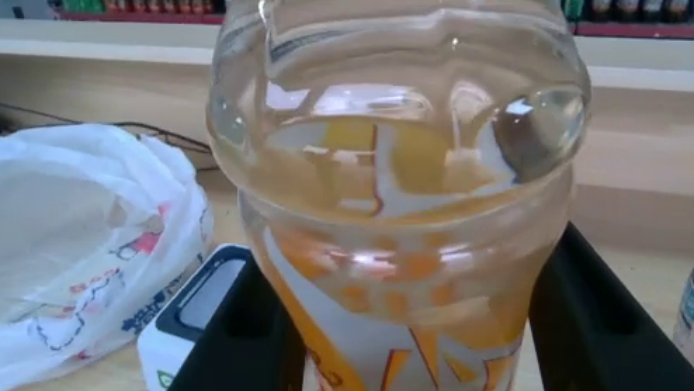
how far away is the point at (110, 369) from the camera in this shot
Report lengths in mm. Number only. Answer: 373
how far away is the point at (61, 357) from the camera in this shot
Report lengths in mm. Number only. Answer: 352
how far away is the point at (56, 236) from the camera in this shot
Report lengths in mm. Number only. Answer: 551
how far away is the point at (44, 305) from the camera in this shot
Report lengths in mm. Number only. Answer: 447
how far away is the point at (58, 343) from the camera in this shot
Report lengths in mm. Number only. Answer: 357
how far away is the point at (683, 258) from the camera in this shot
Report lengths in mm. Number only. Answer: 438
